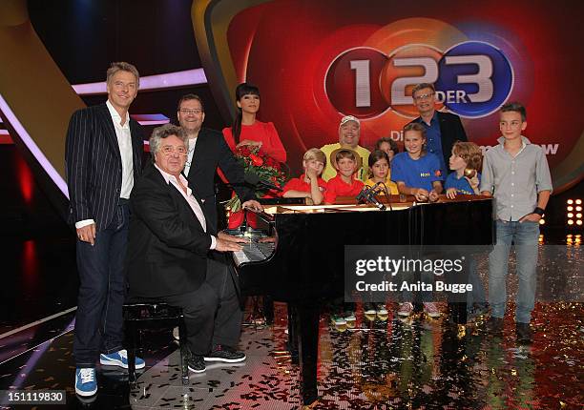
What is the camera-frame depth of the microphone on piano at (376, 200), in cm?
302.7
